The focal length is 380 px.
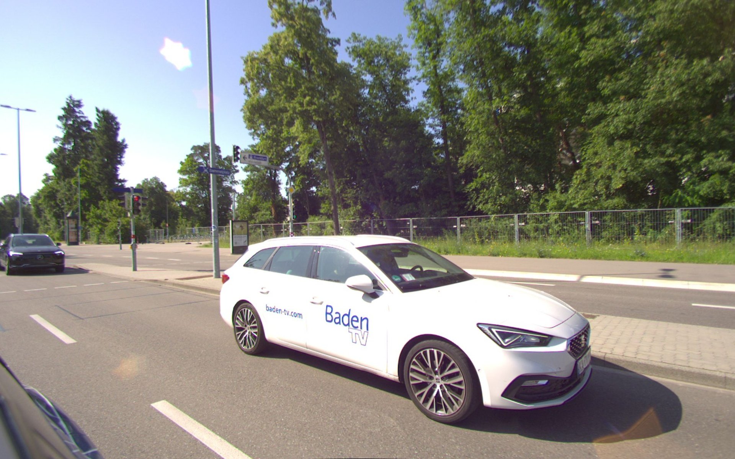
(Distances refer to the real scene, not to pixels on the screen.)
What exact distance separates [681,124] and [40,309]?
26.1m

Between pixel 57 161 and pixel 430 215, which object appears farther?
pixel 57 161

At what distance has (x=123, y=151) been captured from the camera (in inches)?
2826

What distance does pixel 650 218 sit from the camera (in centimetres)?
1930

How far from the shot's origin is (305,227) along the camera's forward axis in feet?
115

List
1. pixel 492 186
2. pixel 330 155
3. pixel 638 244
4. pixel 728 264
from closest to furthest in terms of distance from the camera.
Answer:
pixel 728 264 < pixel 638 244 < pixel 492 186 < pixel 330 155

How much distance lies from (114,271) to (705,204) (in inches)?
1058

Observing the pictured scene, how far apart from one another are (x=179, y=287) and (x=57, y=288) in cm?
384

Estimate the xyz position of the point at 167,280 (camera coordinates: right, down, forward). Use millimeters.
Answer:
(-6065, 1602, 11946)

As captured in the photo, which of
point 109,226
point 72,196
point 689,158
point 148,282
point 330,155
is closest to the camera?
point 148,282

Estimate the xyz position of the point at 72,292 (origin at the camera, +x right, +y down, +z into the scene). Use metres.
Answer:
(-7.98, 1.71, 10.53)

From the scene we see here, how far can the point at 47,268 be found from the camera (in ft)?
55.3

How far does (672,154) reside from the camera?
18.4 meters

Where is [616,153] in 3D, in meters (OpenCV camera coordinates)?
(12.74, -3.61, 19.13)

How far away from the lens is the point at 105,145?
71.2m

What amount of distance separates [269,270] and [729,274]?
13240 millimetres

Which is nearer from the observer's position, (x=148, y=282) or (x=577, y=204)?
(x=148, y=282)

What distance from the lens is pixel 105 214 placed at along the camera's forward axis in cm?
6321

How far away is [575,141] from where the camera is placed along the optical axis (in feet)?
84.9

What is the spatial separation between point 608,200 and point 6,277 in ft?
91.2

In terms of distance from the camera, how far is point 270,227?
40437mm

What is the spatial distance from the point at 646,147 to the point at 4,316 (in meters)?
25.3

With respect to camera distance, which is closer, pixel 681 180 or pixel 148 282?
pixel 148 282
